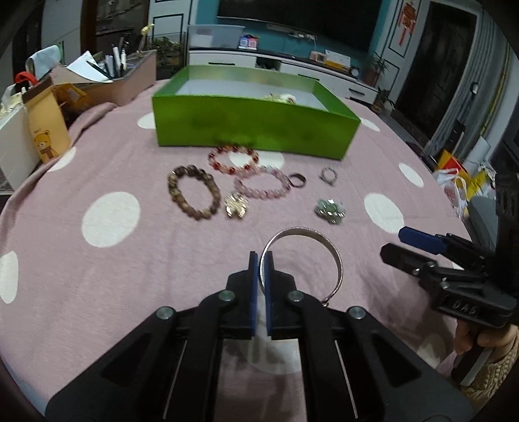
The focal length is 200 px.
The estimated width of the green brooch is 2.2 centimetres.
The camera is separated from the green box by 23.5 centimetres.
Of the two, the pink dotted cloth and the gold charm, the farther is the gold charm.
